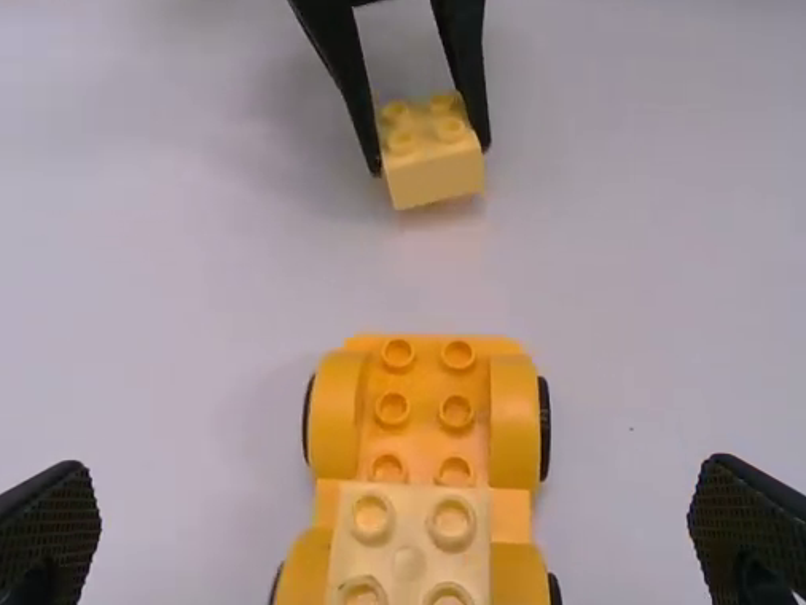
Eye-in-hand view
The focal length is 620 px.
Input: Would you say the end effector should go up or down, in its camera view, to point directly at the pale yellow block at <408, 554>? Return JSON.
Output: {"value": "down"}
Input: From the wrist camera view, how far is the yellow car at <427, 432> from the fingertips? (in cm) No need to be exact. Return JSON.
Output: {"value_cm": 6}
